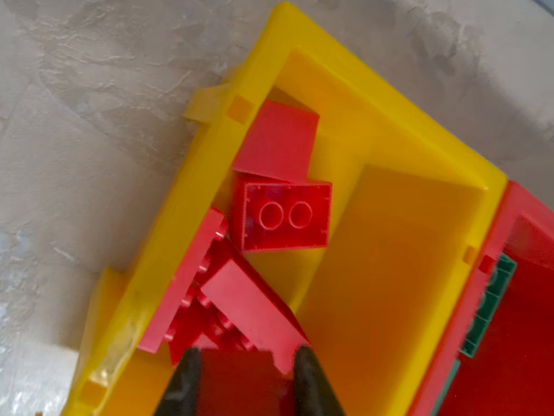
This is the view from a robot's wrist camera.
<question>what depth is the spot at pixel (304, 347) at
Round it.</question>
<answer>approx. 0.10 meters</answer>
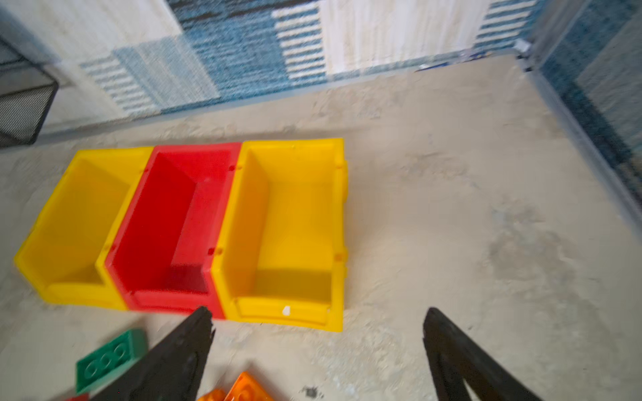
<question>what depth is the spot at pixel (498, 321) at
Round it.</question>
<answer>approx. 0.22 meters</answer>
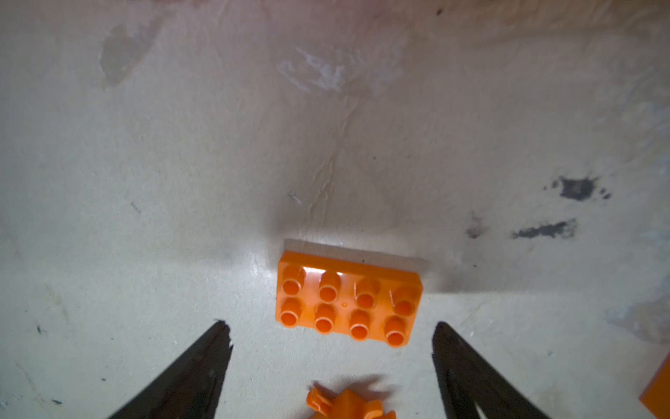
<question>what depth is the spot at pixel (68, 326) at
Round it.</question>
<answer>approx. 0.14 meters</answer>
